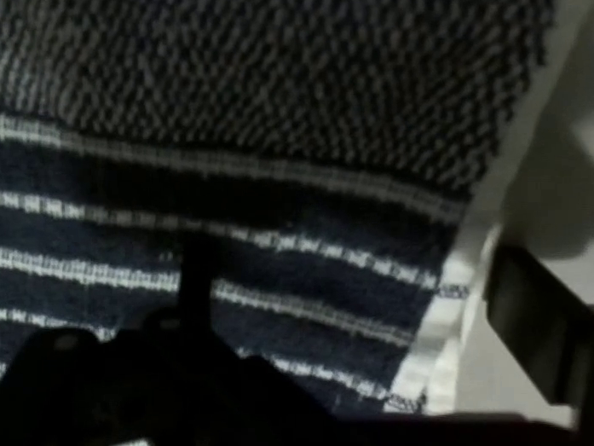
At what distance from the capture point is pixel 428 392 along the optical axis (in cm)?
17.1

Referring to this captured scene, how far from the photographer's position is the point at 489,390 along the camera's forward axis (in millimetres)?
202

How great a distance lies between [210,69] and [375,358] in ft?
0.277

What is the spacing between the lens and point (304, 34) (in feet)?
0.392

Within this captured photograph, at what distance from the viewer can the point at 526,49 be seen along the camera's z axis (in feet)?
0.387

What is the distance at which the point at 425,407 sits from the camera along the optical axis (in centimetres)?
17.4

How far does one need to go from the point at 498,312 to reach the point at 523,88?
6.6cm

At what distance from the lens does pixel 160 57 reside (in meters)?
0.124

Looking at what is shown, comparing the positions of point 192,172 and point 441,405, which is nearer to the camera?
point 192,172

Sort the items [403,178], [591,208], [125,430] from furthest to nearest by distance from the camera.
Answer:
[591,208], [403,178], [125,430]

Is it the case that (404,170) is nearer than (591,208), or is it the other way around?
(404,170)

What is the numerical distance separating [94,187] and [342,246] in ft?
0.196

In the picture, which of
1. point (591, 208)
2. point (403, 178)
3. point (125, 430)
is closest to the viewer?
point (125, 430)

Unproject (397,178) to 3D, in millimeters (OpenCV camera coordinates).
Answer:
(21, -9, 135)

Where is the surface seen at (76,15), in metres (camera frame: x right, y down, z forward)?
(-0.044, -0.041, 0.121)

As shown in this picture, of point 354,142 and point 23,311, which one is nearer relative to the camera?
point 354,142

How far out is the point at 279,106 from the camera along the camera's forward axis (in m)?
0.128

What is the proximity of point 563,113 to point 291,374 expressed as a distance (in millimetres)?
93

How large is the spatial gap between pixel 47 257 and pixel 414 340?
0.315 feet

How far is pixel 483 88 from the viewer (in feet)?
0.401

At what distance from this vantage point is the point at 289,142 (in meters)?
0.133

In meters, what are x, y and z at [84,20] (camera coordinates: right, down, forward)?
(-0.043, -0.041, 0.121)
